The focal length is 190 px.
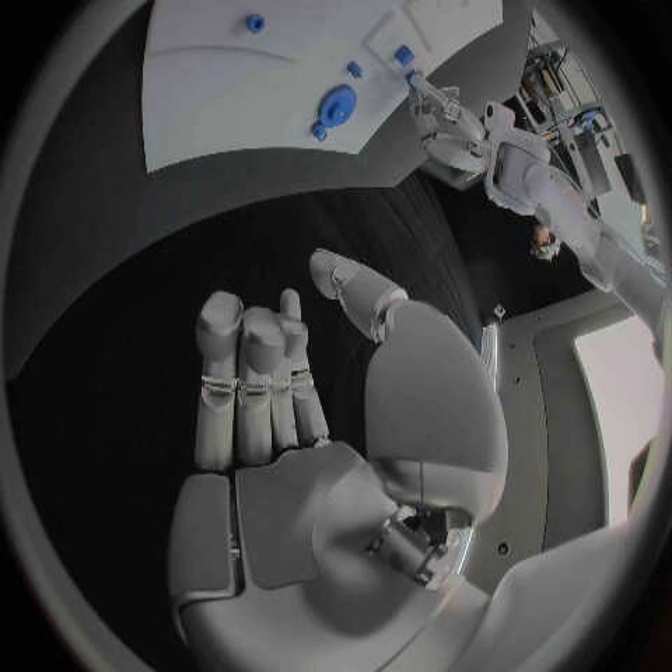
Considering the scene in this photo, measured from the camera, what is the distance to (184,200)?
0.180 m

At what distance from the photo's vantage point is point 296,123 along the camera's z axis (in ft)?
0.623

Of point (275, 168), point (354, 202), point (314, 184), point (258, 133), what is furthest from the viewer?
point (354, 202)

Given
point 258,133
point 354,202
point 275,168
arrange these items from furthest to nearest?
point 354,202 → point 275,168 → point 258,133

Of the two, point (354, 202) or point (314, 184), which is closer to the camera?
point (314, 184)

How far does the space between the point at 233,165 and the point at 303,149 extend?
11.7 cm

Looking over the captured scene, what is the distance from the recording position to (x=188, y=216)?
20.7 cm

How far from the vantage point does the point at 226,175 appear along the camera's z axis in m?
0.199

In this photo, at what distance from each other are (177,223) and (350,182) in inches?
16.93

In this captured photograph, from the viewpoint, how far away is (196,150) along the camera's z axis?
134 mm

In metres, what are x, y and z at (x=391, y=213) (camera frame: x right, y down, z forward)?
(0.441, -0.703, 1.223)

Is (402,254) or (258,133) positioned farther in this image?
(402,254)

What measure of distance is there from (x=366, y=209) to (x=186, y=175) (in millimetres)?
1064

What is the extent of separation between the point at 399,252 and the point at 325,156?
3.506 ft

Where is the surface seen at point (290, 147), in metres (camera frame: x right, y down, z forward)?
(-0.060, -0.225, 0.227)

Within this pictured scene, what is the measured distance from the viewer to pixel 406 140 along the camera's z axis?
0.376 metres

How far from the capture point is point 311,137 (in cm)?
22.9

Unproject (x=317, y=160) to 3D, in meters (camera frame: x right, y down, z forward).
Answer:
(-0.024, -0.259, 0.294)

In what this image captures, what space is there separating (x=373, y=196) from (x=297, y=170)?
1.012 metres

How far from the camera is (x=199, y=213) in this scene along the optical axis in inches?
8.70

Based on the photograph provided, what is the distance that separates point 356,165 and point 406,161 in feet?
0.857

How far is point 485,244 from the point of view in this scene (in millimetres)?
2409

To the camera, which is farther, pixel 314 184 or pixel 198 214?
pixel 314 184
